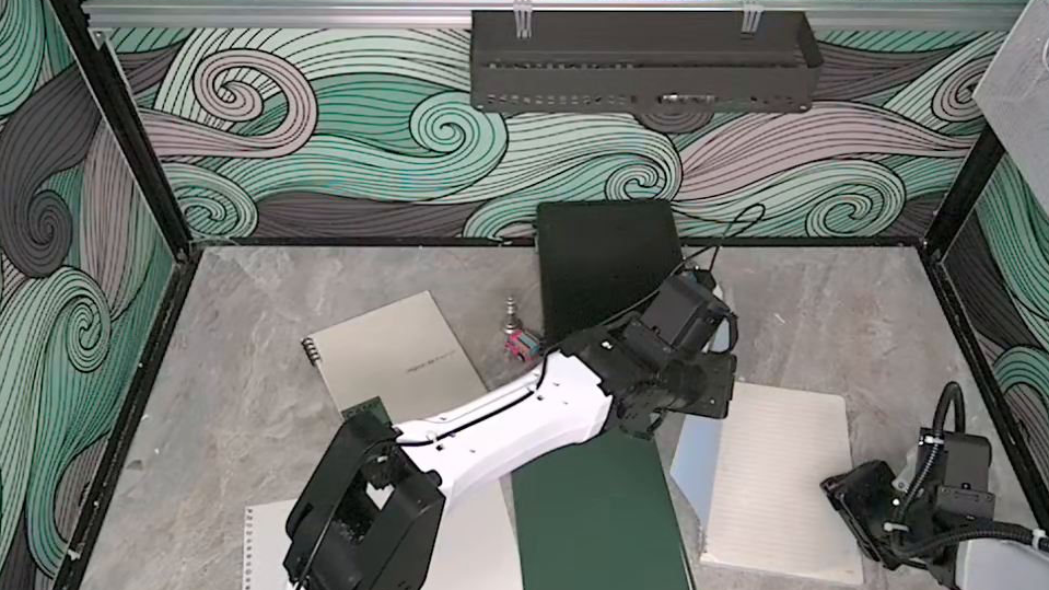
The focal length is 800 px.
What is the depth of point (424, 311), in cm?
114.5
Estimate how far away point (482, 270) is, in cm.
120.9
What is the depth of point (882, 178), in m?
1.206
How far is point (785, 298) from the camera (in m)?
1.174
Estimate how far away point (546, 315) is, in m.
1.081
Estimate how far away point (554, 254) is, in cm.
115.3
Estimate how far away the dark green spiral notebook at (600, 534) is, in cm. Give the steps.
Real size ~ 19.0 cm
Edges: (520, 543), (679, 525)
Apparent size = sqrt((679 - 520)**2 + (543 - 525)**2) = 160 px
Depth = focal length * real size / apparent size = 800 * 19.0 / 160 = 95.0 cm
